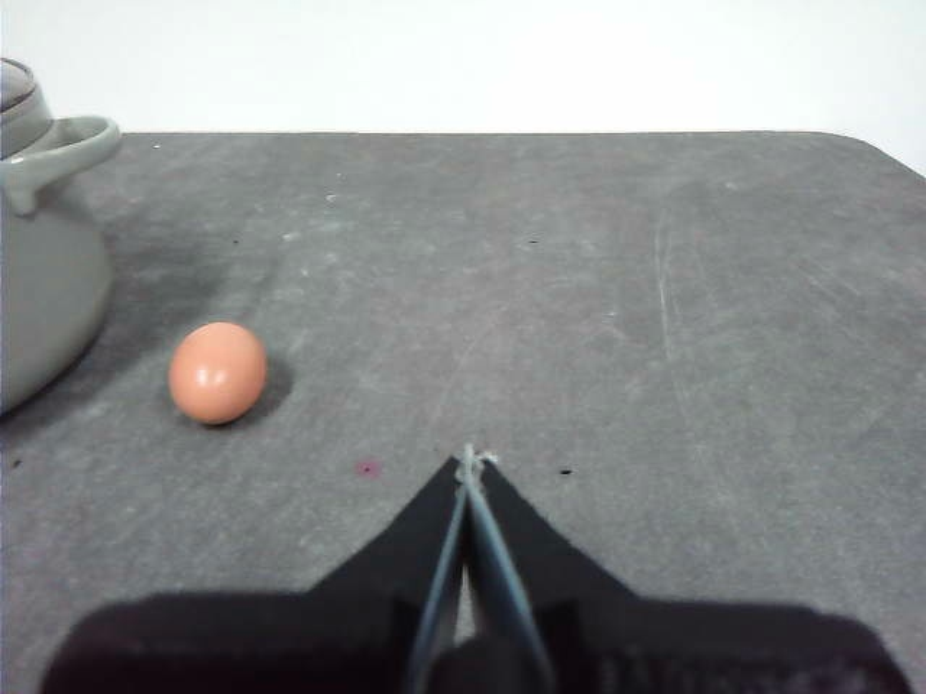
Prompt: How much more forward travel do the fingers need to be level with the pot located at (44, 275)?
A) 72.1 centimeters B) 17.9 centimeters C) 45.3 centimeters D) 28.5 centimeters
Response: B) 17.9 centimeters

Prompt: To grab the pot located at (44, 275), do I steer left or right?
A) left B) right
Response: A) left

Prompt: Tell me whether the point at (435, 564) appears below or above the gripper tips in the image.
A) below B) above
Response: A) below

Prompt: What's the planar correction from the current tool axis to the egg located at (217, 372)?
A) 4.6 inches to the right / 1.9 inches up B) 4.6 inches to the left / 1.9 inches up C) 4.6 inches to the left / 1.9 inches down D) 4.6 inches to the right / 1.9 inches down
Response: C) 4.6 inches to the left / 1.9 inches down

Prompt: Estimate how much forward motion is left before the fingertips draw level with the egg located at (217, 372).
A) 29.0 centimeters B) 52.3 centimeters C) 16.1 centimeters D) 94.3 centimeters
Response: C) 16.1 centimeters

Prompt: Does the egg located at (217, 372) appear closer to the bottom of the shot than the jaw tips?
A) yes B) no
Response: B) no

